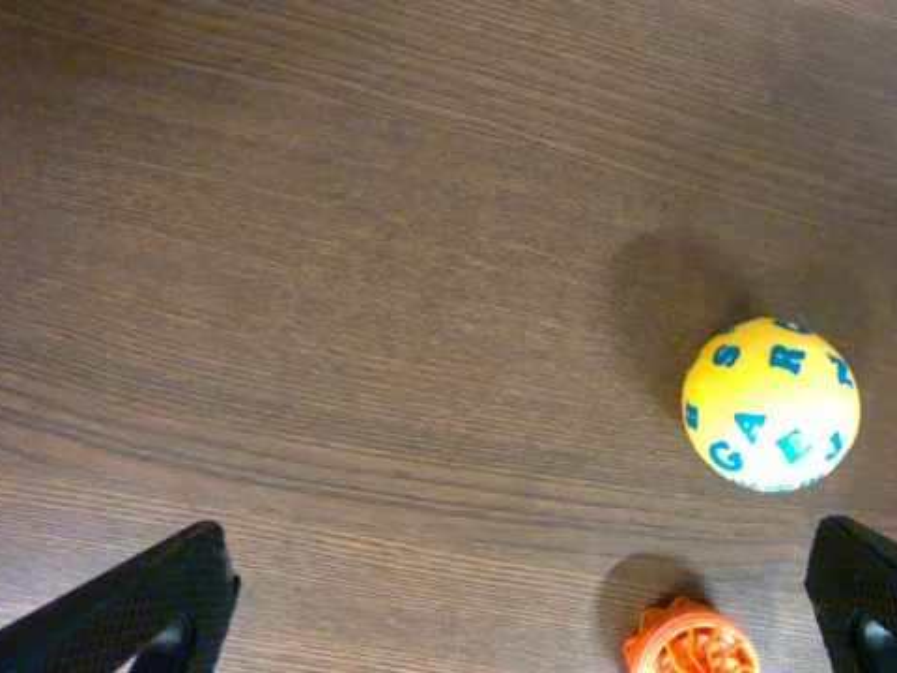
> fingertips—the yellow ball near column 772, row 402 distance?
145 millimetres.
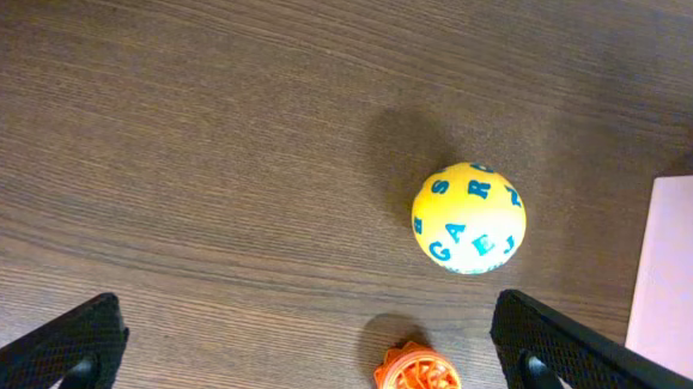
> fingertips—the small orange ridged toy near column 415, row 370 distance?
182 millimetres.
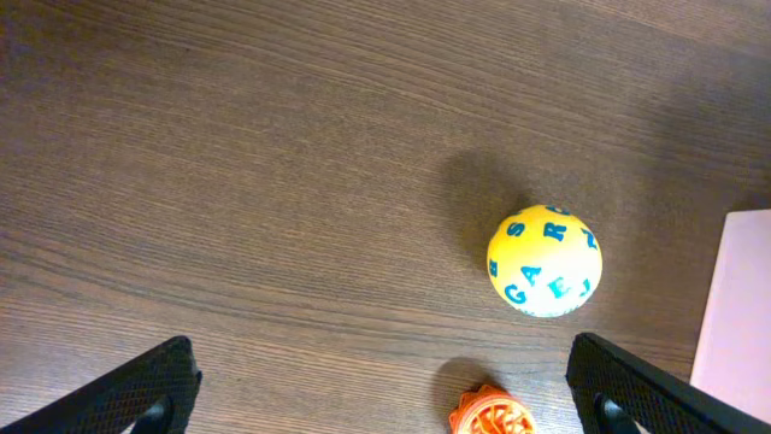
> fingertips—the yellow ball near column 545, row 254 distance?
145 millimetres.
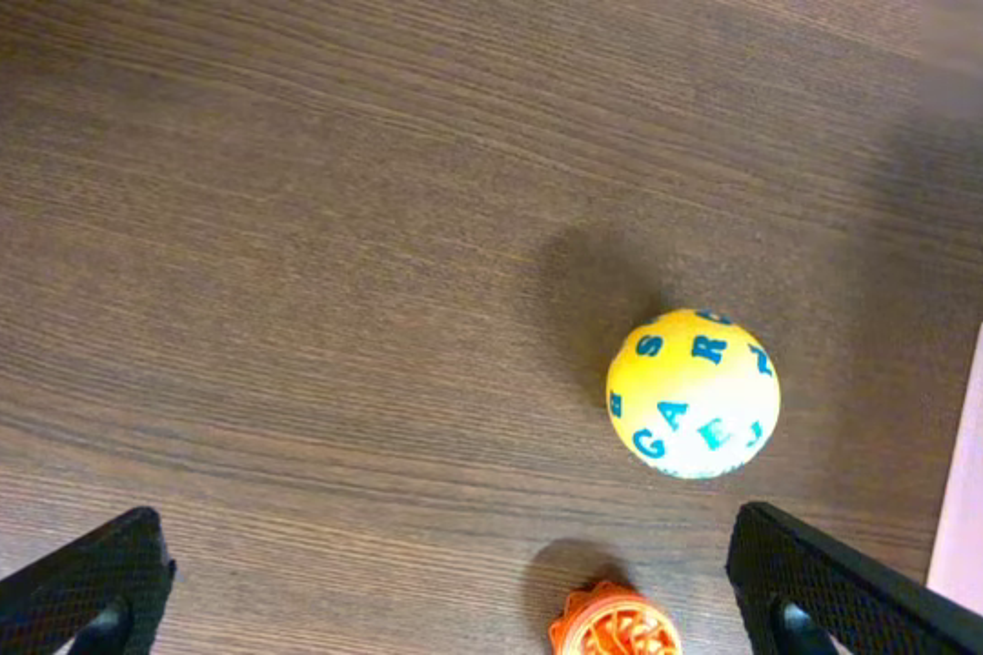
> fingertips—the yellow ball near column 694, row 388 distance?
145 millimetres.
